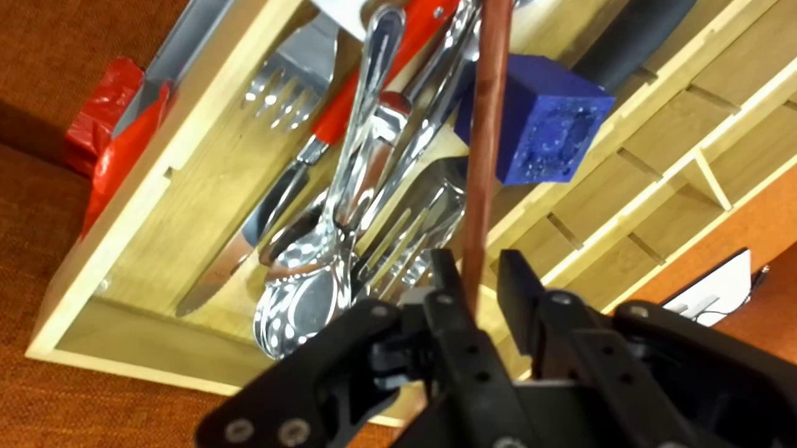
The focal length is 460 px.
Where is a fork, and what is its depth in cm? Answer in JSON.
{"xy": [300, 63], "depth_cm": 17.2}
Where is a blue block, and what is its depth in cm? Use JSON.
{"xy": [557, 106], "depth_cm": 18.3}
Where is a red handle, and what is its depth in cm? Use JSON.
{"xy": [424, 22], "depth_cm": 18.0}
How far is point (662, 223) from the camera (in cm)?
32.6
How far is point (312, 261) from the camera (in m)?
0.232
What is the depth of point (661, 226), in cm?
32.6
